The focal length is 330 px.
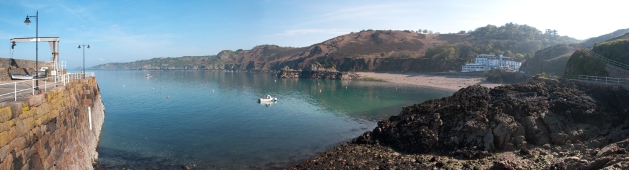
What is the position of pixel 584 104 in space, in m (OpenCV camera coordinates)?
(15.70, 1.11, 19.02)

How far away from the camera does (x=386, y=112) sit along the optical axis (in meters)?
34.4

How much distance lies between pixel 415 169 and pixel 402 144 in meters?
3.74

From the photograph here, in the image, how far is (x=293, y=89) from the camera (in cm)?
6212

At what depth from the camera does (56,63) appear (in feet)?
71.5

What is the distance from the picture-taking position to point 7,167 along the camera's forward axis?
8.09 m

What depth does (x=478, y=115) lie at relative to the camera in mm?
18469

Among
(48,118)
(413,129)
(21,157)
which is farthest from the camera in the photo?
(413,129)

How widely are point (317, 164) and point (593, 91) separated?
1962cm

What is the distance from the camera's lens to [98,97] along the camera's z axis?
2947 cm

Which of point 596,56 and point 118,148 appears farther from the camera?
point 596,56

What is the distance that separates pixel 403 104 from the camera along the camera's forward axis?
40531 millimetres

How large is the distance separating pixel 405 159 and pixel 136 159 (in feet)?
47.6

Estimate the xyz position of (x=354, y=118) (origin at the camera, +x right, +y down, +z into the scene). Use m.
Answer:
(3.75, 3.14, 30.92)

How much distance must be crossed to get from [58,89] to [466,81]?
7001cm

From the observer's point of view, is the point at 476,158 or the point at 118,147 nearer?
the point at 476,158

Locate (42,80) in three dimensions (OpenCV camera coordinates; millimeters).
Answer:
(-16688, -264, 20078)

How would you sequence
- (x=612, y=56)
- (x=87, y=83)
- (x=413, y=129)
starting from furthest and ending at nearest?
(x=612, y=56) > (x=87, y=83) > (x=413, y=129)

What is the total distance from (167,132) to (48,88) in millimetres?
10524

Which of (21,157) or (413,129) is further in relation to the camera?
(413,129)

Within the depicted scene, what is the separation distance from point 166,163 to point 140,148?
3.89m

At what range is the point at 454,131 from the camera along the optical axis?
18.2 metres

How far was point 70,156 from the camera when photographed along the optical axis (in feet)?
43.3
